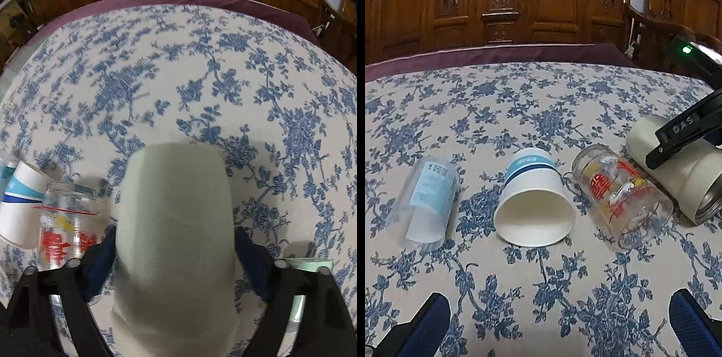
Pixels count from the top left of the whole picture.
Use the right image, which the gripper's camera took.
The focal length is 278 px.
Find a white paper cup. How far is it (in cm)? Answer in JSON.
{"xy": [534, 203], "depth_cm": 23.5}
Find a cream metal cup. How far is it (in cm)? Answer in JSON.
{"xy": [690, 176], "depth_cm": 26.4}
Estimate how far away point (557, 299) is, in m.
0.230
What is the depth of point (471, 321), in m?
0.210
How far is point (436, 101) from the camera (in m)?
0.436
